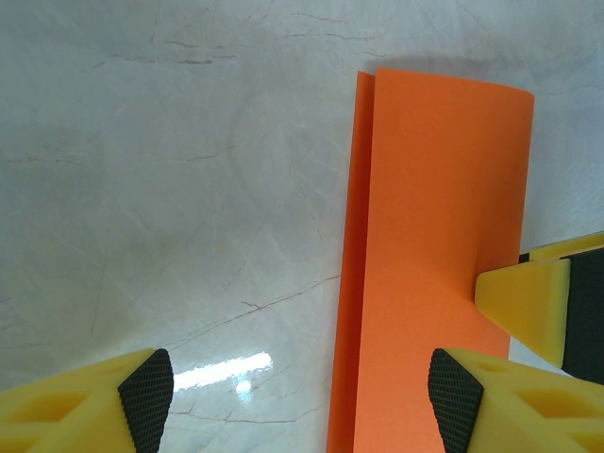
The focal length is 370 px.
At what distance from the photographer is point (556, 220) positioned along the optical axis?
253mm

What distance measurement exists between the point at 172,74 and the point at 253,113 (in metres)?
0.027

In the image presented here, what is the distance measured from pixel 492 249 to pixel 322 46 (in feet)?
0.360

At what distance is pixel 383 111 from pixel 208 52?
2.79 inches

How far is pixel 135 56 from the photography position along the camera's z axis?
0.097 meters

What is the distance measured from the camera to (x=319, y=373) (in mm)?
148

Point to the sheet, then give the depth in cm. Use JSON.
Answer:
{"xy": [433, 236], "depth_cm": 15.1}

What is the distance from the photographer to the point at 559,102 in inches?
9.21

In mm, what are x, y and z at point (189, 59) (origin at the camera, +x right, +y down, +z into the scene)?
(-31, -48, 105)

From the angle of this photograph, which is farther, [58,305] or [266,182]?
[266,182]

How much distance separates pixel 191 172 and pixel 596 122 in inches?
12.05

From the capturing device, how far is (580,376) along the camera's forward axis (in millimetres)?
112

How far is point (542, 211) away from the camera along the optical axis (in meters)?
0.239

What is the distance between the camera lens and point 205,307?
4.61 inches

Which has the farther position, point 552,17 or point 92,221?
point 552,17

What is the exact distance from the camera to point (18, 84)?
8.4 centimetres

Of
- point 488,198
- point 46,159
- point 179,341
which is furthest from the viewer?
point 488,198

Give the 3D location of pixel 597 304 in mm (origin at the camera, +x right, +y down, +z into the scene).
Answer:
(91, 23, 110)
